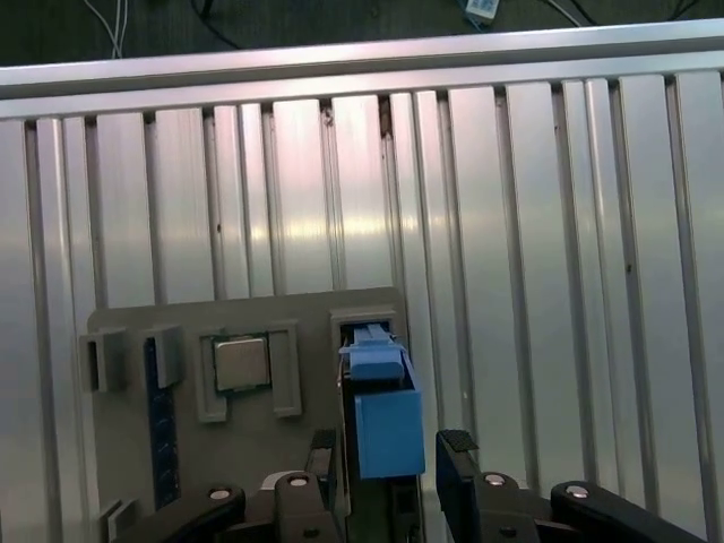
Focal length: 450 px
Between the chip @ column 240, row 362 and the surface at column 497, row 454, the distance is 18.1 cm.
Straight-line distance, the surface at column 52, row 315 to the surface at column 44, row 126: 12.8 cm.
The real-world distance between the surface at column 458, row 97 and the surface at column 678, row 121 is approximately 15.5 cm.
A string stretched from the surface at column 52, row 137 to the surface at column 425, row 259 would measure 26.6 cm.
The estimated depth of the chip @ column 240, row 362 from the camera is 28.1 cm.
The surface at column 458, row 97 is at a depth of 30.6 cm.
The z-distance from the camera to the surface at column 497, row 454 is 30.0 cm.
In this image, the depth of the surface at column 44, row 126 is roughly 30.0 cm.
